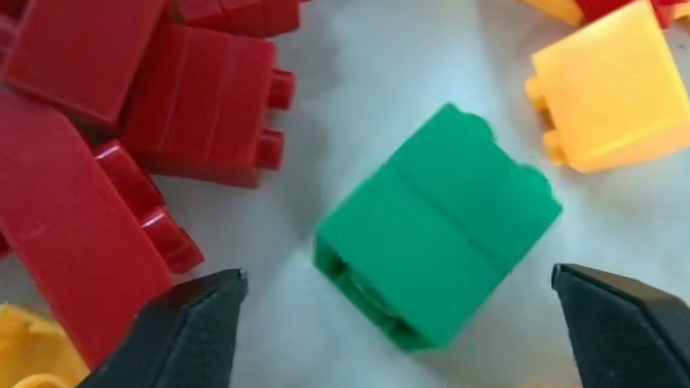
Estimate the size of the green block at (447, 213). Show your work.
Physical span ≈ 4.5 cm
Opposite edges: (360, 309), (503, 152)
Span in pixels = √((503 − 360)² + (309 − 152)²) = 212 px
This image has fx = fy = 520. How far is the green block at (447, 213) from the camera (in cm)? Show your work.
Distance = focal length × physical span / span in pixels = 520 × 4.5 / 212 = 11.0 cm
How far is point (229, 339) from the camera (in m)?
0.086
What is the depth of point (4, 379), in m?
0.093
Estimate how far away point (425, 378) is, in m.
0.116
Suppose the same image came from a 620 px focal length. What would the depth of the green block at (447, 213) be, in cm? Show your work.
Distance = focal length × physical span / span in pixels = 620 × 4.5 / 212 = 13.2 cm
